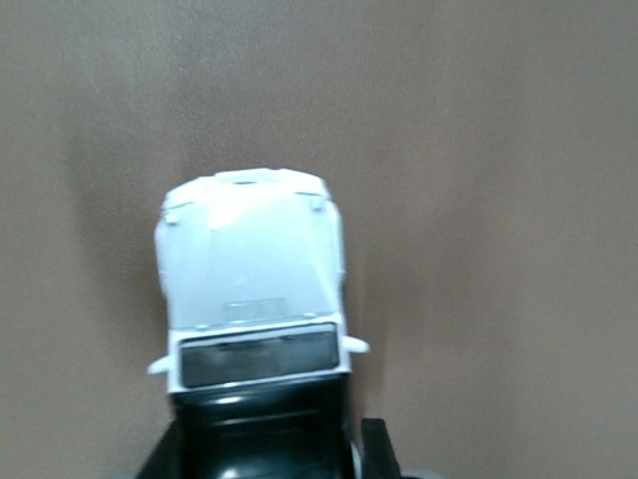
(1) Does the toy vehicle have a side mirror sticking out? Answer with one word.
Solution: Yes
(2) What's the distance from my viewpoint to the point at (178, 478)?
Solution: 13.5 cm
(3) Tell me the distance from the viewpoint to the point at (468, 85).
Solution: 17.0 cm
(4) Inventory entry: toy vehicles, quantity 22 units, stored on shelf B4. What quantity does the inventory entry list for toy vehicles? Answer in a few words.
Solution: 22 units
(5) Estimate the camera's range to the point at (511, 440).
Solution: 18.4 cm
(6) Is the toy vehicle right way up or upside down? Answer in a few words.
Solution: Right way up
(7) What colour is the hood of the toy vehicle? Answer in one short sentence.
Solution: The hood is white.
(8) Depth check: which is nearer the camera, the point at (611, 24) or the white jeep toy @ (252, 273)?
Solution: the white jeep toy @ (252, 273)
